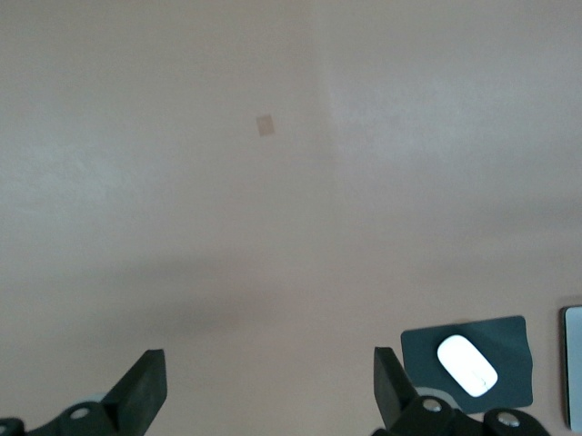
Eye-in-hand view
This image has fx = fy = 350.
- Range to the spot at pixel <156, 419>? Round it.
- roughly 0.59 metres
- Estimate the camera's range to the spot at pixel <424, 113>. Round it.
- roughly 0.54 metres
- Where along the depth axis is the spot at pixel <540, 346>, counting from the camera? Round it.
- roughly 0.57 metres
